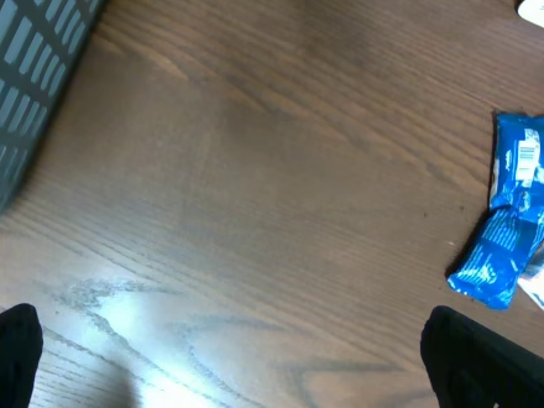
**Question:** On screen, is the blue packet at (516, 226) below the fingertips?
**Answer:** No.

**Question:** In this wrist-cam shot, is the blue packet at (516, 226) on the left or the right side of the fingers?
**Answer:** Right.

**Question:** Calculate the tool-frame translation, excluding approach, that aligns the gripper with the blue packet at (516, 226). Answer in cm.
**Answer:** Right by 26.6 centimeters / down by 12.3 centimeters.

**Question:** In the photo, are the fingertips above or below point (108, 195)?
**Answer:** Below.

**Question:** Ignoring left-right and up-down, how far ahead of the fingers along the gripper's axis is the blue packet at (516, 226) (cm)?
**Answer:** 24.3 centimeters.

